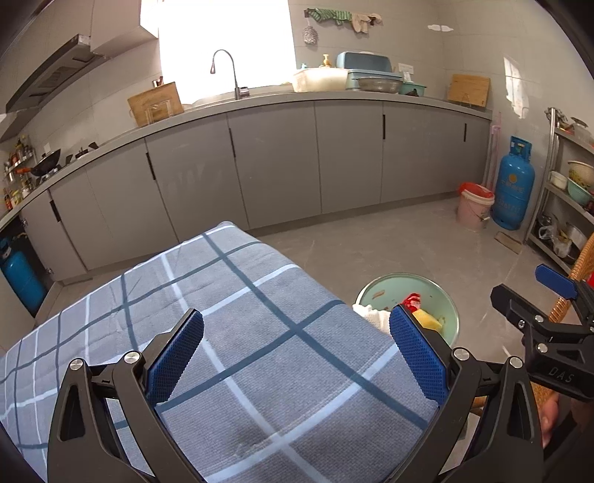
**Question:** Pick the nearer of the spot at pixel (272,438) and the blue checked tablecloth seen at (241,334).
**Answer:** The spot at pixel (272,438)

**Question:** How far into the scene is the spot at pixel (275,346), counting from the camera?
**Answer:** About 25.7 centimetres

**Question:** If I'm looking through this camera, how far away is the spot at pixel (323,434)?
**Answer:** About 16.1 centimetres

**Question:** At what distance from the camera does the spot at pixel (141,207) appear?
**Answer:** About 103.1 centimetres

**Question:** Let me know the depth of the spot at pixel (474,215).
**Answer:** About 110.8 centimetres

